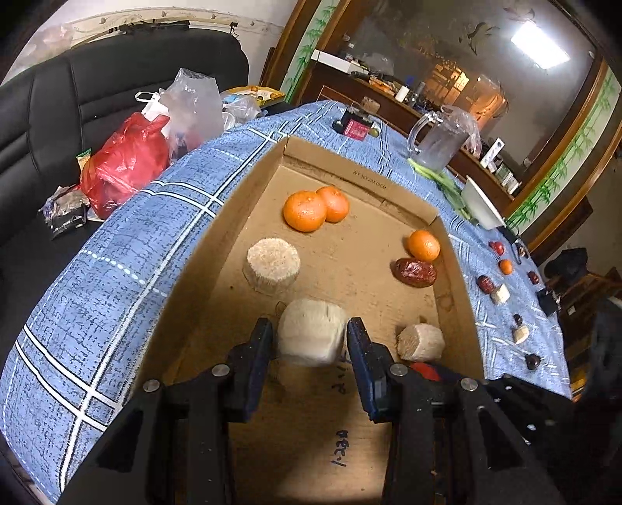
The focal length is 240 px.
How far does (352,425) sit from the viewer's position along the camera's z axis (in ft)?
0.373

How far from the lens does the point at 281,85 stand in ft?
3.895

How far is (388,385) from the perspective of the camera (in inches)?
2.84

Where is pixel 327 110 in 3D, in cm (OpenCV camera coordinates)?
(3.9, -33.6, 45.4)

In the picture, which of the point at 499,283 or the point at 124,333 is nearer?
the point at 124,333

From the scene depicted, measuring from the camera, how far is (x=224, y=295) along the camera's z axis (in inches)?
5.27

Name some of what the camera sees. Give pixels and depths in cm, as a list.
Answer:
- cardboard box (241, 218): 16.3 cm
- pale chunk (311, 329): 10.6 cm
- desk (117, 252): 11.0 cm

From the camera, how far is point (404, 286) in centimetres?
20.4

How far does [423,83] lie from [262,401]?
1296 millimetres

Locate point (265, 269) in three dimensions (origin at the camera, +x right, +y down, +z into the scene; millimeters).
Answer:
(-25, 4, 131)

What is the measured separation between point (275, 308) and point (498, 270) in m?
0.445

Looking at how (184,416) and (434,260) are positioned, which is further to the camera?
(434,260)

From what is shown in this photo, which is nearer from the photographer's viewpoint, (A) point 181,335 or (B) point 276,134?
(A) point 181,335

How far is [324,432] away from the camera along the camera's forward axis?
106 mm

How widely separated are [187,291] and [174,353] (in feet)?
0.103

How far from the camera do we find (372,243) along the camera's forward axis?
0.221 meters

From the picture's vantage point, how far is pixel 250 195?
0.558 ft

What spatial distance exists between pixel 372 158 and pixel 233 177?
0.832 feet
